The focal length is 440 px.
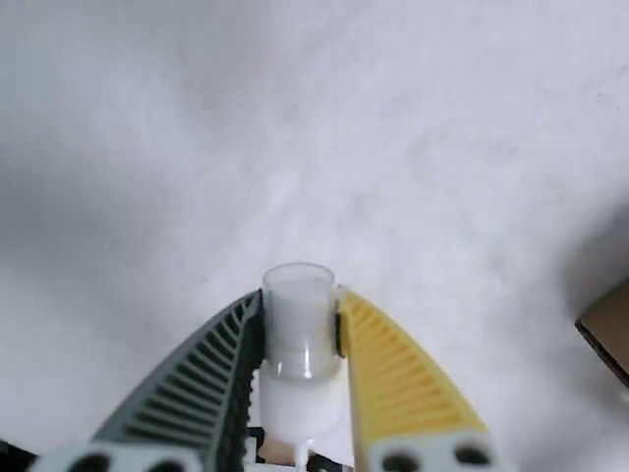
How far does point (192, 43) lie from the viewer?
0.539 ft

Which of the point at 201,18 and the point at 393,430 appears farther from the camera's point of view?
the point at 201,18

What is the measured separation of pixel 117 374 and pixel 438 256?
0.557ft

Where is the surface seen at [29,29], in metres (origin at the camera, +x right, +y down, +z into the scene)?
(-0.104, -0.076, 0.161)

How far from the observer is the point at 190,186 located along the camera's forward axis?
0.613 ft

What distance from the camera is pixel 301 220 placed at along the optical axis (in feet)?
0.64

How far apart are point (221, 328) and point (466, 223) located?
5.04 inches

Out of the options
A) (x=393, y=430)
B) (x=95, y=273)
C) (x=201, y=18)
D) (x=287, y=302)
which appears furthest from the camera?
(x=95, y=273)

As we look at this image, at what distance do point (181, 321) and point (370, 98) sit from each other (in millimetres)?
134

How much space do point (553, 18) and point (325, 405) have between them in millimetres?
159

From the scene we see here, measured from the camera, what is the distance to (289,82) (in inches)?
6.71

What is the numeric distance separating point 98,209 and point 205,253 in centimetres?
4.8

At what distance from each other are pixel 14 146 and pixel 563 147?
0.733ft

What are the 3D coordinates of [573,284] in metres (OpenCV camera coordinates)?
(0.123, 0.022, 0.212)

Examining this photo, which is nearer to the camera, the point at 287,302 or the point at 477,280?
the point at 287,302

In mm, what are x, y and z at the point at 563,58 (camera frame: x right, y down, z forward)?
(95, -68, 170)

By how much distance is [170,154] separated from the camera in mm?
181

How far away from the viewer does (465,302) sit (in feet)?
0.70

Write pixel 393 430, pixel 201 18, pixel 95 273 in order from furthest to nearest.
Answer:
pixel 95 273 → pixel 201 18 → pixel 393 430

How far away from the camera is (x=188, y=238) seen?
7.74 inches

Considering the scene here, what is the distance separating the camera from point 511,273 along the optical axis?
20.9cm

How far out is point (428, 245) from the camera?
0.20 m
